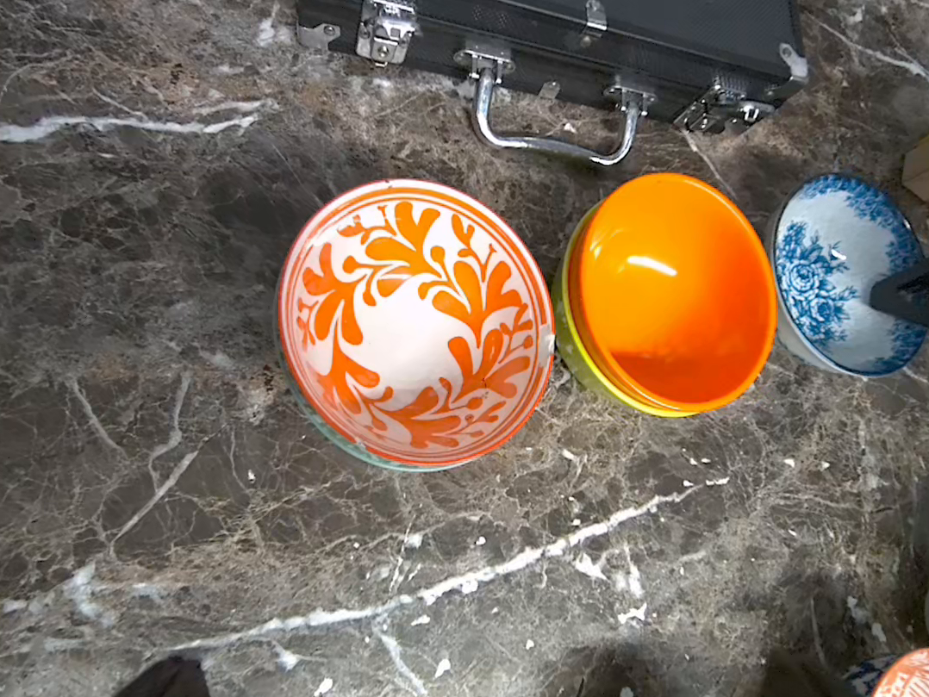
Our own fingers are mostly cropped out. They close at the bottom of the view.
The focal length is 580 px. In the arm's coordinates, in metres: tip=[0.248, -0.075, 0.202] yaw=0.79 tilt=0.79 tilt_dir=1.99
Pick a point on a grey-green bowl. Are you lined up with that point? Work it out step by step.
Grey-green bowl: pixel (380, 462)
Where the gripper would land, going straight down: (346, 578)
Error right in the picture ~ 0.002 m
Error up in the picture ~ 0.044 m
Picture right, in the arm's axes = (cos(yaw), sin(yaw)) = (cos(0.79), sin(0.79)) = (0.704, 0.710)
Picture up, in the arm's axes = (-sin(yaw), cos(yaw)) = (-0.710, 0.704)
Move = error right * picture right + error up * picture up = 0.002 * (0.704, 0.710) + 0.044 * (-0.710, 0.704) = (-0.030, 0.032) m
Goal = tip + move = (0.248, -0.075) + (-0.030, 0.032) = (0.218, -0.043) m
Distance to move = sqrt((-0.030)**2 + 0.032**2) = 0.044 m
Lined up (within 0.02 m)? 0.044 >= 0.02, so no
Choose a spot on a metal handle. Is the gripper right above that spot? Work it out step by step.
Metal handle: pixel (517, 143)
Where the gripper would land, going straight down: (346, 578)
Error right in the picture ~ 0.084 m
Error up in the picture ~ 0.221 m
Picture right, in the arm's axes = (cos(yaw), sin(yaw)) = (cos(0.79), sin(0.79)) = (0.704, 0.710)
Picture up, in the arm's axes = (-sin(yaw), cos(yaw)) = (-0.710, 0.704)
Move = error right * picture right + error up * picture up = 0.084 * (0.704, 0.710) + 0.221 * (-0.710, 0.704) = (-0.098, 0.215) m
Goal = tip + move = (0.248, -0.075) + (-0.098, 0.215) = (0.150, 0.140) m
Distance to move = sqrt((-0.098)**2 + 0.215**2) = 0.236 m
Lined up (within 0.02 m)? 0.236 >= 0.02, so no
